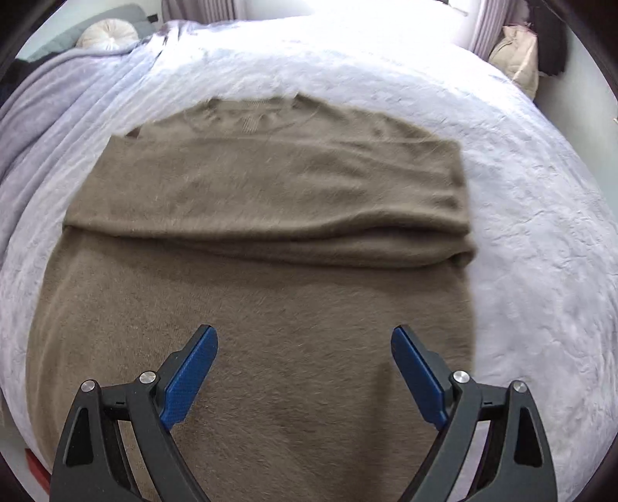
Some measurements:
1. whether the surface at 169,156 is farther from the viewer than the surface at 506,265
(Y/N)
Y
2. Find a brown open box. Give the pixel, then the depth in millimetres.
not in the image
3. Where in the image can you see the brown sweater?
270,301
4. i need the depth for the surface at 424,379
In millimetres, please.
71
